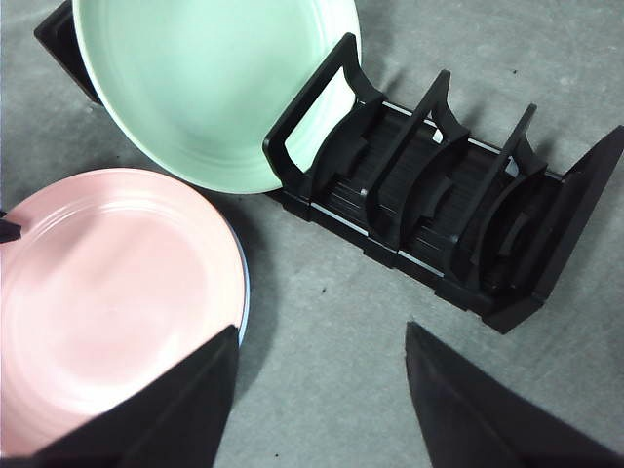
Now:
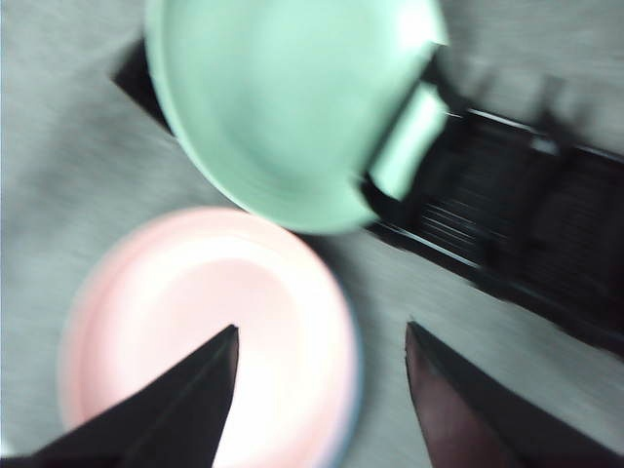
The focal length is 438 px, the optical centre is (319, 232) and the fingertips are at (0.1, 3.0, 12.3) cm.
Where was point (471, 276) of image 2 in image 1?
[363, 244]
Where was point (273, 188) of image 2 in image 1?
[192, 152]
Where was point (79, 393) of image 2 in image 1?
out of view
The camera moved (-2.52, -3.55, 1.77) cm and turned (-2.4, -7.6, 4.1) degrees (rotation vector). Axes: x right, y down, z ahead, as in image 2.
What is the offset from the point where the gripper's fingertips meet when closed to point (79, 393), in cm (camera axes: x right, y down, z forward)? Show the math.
Same point in image 1: out of view, so can't triangulate
Depth by eye ≈ 30.6 cm
Right of the camera ≈ -16.6 cm
Down from the camera ≈ 11.2 cm
Offset = (right, down, depth) - fingertips = (-16.6, 11.2, 30.6) - (0.1, 3.0, 12.3) = (-16.7, 8.2, 18.3) cm
Between the fingers? no
